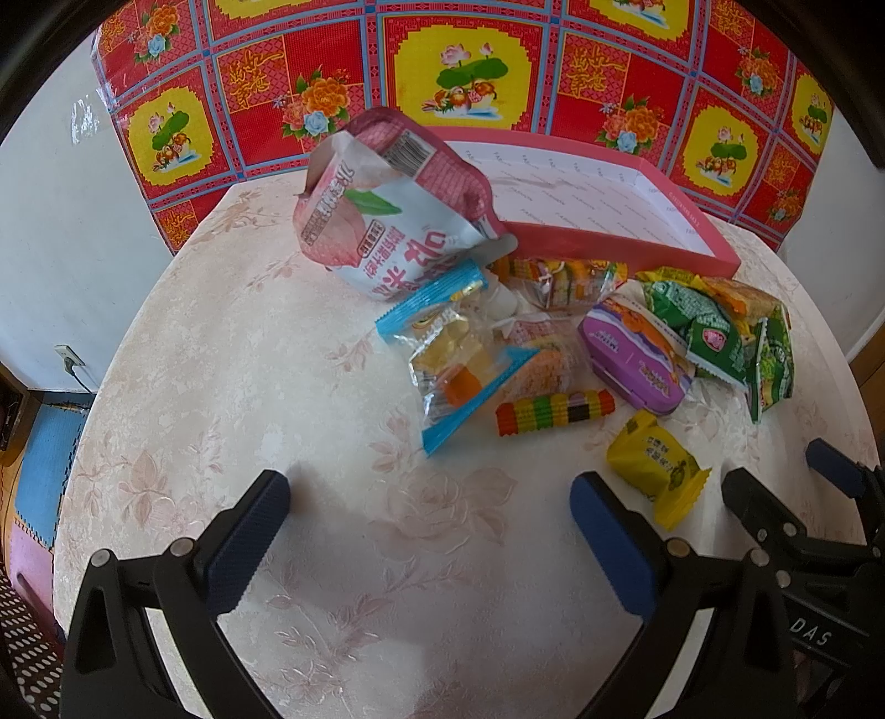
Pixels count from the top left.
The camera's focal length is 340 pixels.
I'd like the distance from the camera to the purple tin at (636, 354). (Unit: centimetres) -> 12.3 centimetres
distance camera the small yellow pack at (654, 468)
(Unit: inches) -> 3.8 inches
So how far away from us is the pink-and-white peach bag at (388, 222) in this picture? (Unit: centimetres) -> 10.1 centimetres
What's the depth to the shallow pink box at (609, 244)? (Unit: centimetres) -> 15.2 centimetres
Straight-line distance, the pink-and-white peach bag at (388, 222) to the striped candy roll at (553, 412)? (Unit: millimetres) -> 88 millimetres
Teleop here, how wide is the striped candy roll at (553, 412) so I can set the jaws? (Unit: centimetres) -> 1.3 centimetres
